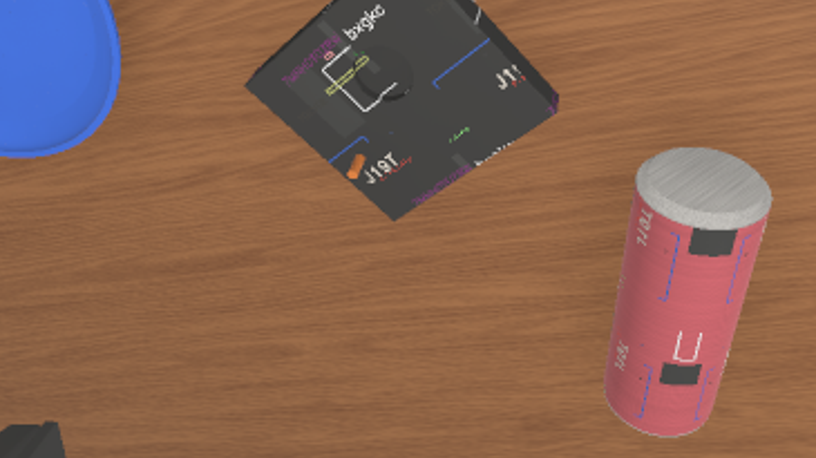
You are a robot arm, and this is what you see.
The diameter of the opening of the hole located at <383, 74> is 2.5 cm.
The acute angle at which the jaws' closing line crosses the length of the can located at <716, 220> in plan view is 90°.
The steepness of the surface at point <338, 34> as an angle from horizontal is 0°.
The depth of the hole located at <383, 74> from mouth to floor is 0.5 cm.
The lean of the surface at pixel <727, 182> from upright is 0°.
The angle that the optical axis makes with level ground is 49°.
